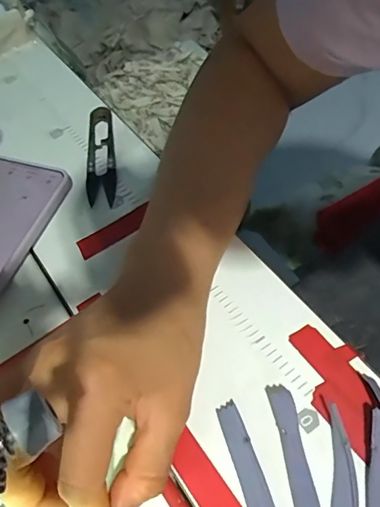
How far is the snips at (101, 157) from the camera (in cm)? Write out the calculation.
Endpoints: (109, 108), (109, 206)
True span ≈ 7.8 cm
Span in the image = 206 - 108 = 98 px
Focal length ≈ 460 px
Depth = focal length × true span / span in the image = 460 × 7.8 / 98 = 36.6 cm
